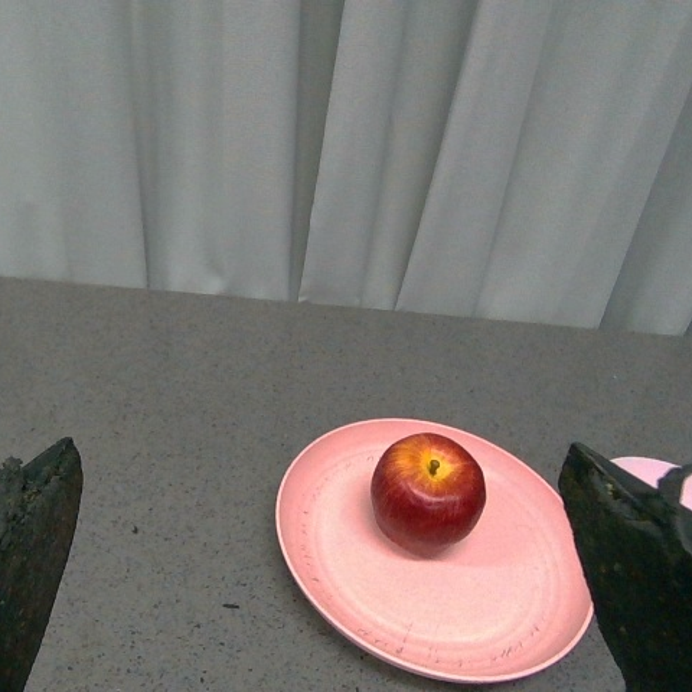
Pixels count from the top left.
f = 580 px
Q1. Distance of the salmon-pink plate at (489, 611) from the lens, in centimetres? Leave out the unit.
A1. 38.8

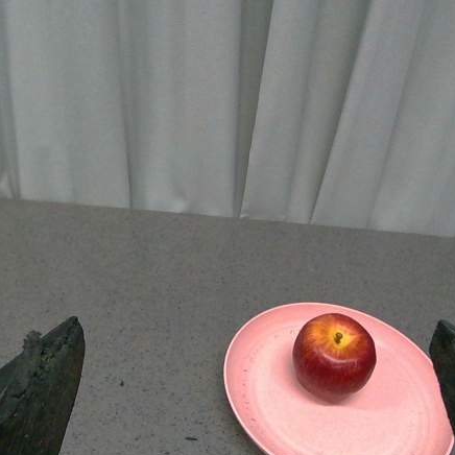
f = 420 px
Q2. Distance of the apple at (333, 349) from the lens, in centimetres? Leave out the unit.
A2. 39.4

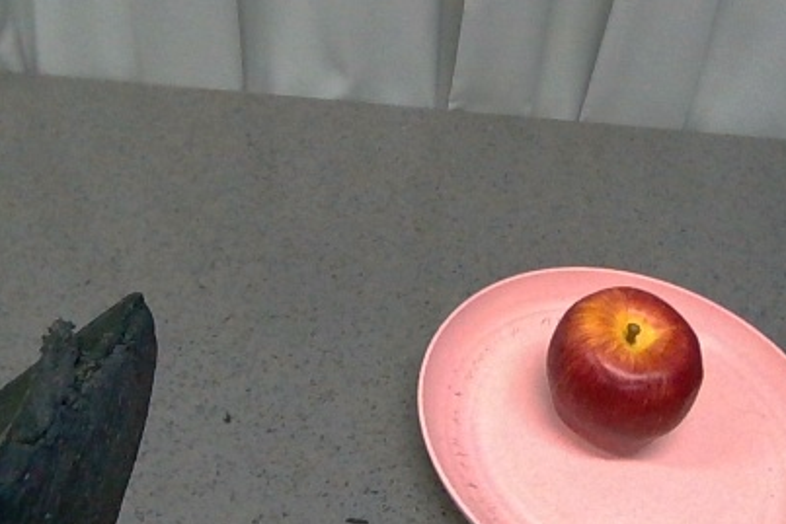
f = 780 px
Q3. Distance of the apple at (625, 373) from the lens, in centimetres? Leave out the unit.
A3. 38.8

